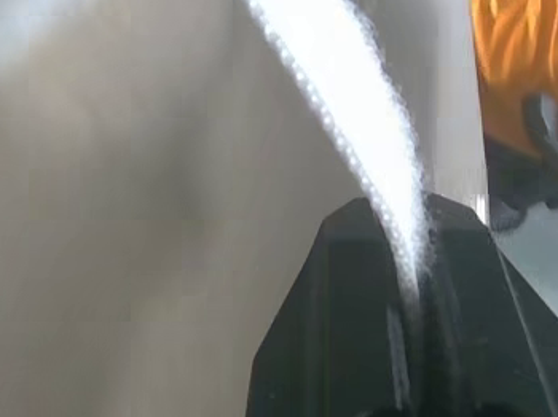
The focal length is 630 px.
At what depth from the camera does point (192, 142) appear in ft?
0.482

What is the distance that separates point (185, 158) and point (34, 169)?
0.112 ft

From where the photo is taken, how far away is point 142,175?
5.28 inches

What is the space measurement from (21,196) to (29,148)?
0.010 m

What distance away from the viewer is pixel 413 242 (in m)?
0.072

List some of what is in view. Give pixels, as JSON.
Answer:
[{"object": "white strap", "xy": [305, 51]}]

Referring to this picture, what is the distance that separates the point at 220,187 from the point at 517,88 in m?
0.919

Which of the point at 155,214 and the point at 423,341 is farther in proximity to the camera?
the point at 155,214

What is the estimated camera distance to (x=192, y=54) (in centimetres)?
15.9

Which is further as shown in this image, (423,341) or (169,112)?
(169,112)

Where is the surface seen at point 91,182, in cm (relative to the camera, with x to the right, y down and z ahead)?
(-3.6, -0.5, 12.6)

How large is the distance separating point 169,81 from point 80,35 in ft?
0.072

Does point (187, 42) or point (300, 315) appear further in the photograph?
point (187, 42)

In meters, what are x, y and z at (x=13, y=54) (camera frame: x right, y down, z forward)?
(-0.052, -0.030, 0.127)

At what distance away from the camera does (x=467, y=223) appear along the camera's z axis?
0.241ft

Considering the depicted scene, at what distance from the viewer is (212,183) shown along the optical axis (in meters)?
0.145

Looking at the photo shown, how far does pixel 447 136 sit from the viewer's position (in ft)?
0.681

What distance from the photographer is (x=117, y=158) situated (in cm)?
13.2
